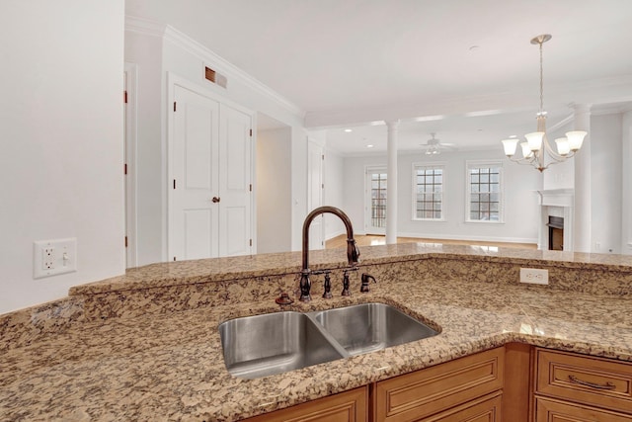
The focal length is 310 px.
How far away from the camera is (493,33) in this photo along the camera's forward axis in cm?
265

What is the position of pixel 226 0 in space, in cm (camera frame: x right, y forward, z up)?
(-66, 226, 156)

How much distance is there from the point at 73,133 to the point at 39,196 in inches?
9.1

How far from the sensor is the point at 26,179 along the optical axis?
35.8 inches

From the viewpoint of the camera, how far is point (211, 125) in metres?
3.18

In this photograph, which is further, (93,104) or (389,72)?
(389,72)

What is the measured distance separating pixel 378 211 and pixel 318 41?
24.9ft

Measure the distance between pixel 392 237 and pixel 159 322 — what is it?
4.25 m

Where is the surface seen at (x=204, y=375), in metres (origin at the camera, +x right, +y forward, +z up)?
(-0.27, 0.73, -0.39)

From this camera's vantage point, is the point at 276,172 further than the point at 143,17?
Yes

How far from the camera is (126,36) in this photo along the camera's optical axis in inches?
99.3

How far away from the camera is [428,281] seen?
1634 millimetres

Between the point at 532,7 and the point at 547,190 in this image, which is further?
the point at 547,190

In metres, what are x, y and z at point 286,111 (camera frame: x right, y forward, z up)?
(-0.44, 4.60, 1.50)

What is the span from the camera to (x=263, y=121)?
14.2ft

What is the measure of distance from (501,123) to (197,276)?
6.23m

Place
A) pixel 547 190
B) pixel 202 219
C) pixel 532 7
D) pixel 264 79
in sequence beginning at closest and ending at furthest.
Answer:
pixel 532 7 < pixel 202 219 < pixel 264 79 < pixel 547 190

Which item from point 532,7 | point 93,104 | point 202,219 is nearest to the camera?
point 93,104

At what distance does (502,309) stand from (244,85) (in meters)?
3.51

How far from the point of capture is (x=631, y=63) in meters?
3.25

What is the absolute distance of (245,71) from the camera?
3.52 meters

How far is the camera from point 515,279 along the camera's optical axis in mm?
1534

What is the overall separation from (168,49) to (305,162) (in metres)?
2.78
